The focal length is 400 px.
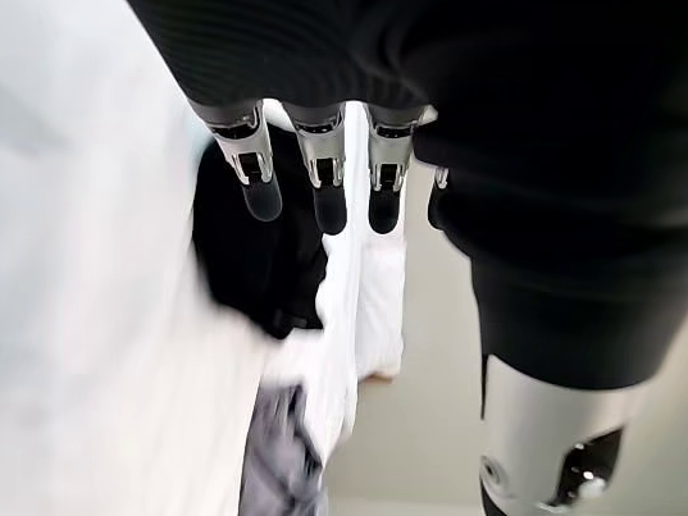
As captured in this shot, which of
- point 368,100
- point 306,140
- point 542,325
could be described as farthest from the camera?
point 306,140

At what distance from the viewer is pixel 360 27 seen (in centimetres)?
6.4

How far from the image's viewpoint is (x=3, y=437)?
0.15 meters

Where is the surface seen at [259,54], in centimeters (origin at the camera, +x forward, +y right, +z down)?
(7.8, -1.5, -3.7)

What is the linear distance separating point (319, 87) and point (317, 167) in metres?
0.07

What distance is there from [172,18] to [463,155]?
54mm

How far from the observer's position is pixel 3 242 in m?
0.15

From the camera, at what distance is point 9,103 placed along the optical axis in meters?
0.15

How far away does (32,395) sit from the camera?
0.15 metres

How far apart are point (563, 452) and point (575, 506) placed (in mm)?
24

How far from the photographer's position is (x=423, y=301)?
1.12 metres

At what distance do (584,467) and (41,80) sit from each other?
0.656 feet

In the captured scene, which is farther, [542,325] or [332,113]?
[332,113]

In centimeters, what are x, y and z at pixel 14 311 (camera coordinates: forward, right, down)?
(14.9, -11.5, 1.9)

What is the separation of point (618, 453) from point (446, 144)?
0.07m

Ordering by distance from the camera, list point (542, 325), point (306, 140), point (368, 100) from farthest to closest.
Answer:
point (306, 140) → point (368, 100) → point (542, 325)

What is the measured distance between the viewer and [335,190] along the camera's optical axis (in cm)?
16.8

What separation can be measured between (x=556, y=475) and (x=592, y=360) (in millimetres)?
34

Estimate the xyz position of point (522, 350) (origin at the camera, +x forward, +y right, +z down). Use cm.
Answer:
(6.5, 3.0, 1.6)

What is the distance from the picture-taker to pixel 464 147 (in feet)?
0.20

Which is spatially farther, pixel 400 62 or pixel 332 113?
pixel 332 113

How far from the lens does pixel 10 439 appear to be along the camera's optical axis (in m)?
0.15

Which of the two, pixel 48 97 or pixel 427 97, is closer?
pixel 427 97
